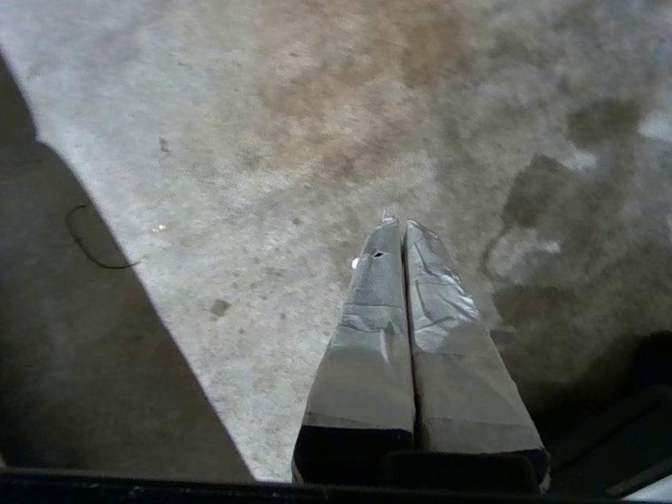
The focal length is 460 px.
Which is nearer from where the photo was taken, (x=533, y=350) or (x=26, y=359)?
(x=533, y=350)

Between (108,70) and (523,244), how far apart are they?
487 millimetres

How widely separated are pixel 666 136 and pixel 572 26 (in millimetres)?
153

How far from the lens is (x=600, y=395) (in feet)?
1.689

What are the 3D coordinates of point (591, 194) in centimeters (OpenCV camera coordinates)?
(27.6, -6.2, 47.6)

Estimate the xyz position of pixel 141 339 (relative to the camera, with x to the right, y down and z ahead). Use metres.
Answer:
(-0.230, 0.105, 0.547)

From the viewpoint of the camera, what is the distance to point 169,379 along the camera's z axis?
1.813ft

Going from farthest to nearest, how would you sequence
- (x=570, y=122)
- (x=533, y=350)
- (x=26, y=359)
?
(x=26, y=359) > (x=533, y=350) > (x=570, y=122)

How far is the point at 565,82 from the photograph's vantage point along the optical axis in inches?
18.04

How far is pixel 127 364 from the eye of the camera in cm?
55.4

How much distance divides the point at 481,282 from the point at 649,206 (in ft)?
0.644

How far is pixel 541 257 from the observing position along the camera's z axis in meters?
0.493

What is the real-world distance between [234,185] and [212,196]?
2.8 centimetres

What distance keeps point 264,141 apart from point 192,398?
0.319m

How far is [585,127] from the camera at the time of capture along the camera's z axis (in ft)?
1.524

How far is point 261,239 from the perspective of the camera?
1.684 ft

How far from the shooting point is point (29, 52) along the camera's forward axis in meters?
0.500

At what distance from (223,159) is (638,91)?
17.40 inches

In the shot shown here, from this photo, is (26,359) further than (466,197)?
Yes

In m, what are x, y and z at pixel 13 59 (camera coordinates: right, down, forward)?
(-0.345, -0.206, 0.503)

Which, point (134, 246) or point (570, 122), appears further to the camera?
point (134, 246)

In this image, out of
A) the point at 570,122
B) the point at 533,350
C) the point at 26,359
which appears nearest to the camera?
the point at 570,122

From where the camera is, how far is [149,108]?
49.8 cm
